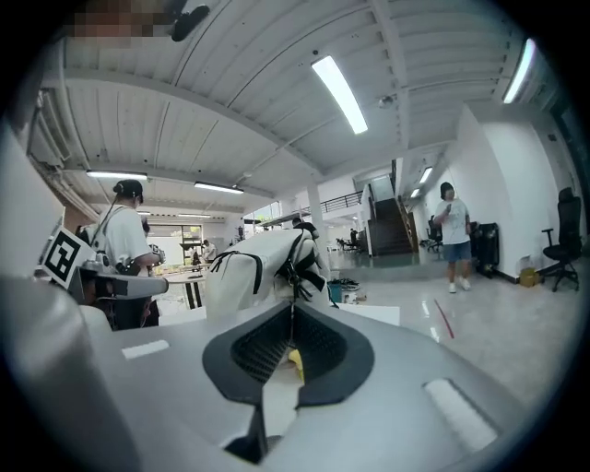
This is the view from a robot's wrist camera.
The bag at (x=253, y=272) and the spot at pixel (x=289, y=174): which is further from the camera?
The spot at pixel (x=289, y=174).
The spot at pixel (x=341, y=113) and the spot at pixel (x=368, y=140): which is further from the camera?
The spot at pixel (x=368, y=140).
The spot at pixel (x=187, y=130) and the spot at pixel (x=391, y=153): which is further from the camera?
The spot at pixel (x=391, y=153).
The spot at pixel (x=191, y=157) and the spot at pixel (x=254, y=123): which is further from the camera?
The spot at pixel (x=191, y=157).
